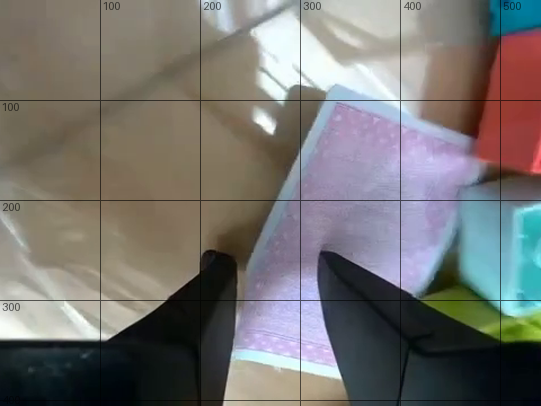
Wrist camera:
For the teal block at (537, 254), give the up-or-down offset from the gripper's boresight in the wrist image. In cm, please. 1 centimetre up
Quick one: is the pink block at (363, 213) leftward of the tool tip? no
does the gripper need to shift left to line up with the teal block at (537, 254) no
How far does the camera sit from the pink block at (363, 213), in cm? approx. 11 centimetres
